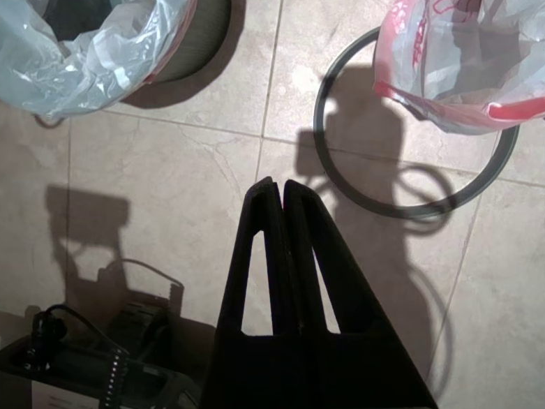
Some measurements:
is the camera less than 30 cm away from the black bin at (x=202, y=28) No.
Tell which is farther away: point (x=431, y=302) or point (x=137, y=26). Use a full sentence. As for point (x=431, y=302) and point (x=137, y=26), the farther away is point (x=431, y=302).
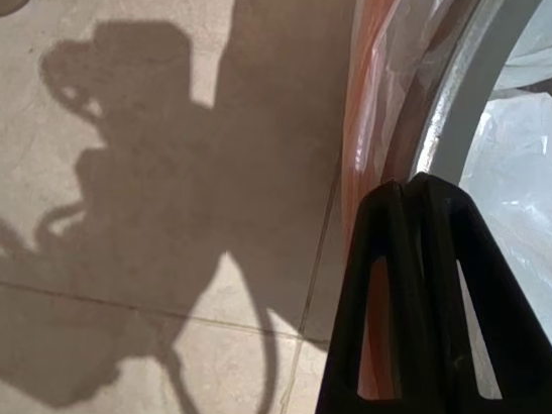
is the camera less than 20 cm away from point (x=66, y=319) No.
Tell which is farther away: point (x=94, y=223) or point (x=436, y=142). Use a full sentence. As for point (x=94, y=223) and point (x=436, y=142), the farther away is point (x=94, y=223).
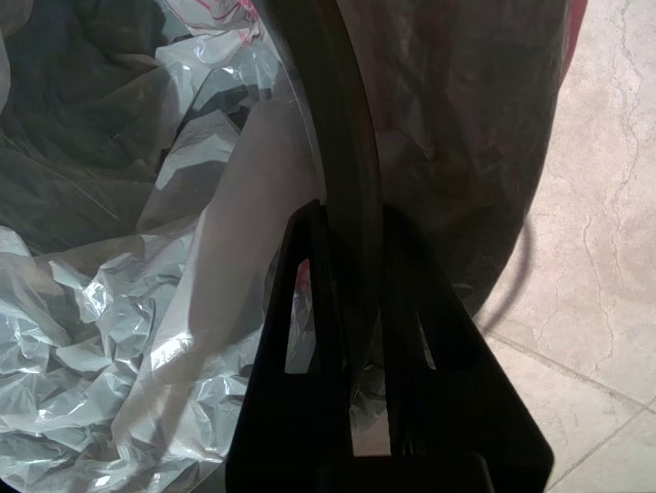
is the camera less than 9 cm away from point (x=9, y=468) No.
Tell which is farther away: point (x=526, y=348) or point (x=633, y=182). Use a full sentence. As for point (x=526, y=348) and point (x=633, y=182), the farther away is point (x=526, y=348).
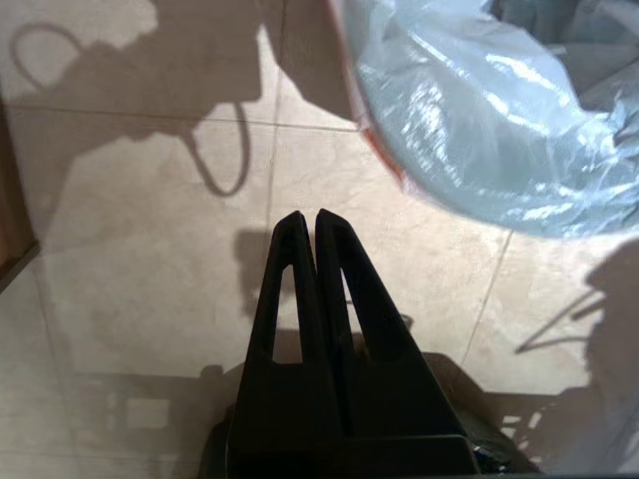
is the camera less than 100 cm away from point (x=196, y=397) Yes.
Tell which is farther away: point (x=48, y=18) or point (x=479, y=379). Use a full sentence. As for point (x=48, y=18) and point (x=479, y=379), the farther away is point (x=479, y=379).
